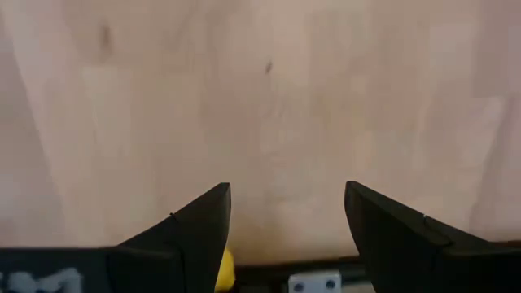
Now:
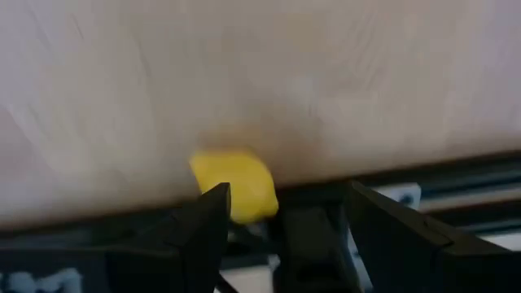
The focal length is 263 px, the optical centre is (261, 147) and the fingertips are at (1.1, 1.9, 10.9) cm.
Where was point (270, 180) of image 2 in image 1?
[232, 261]
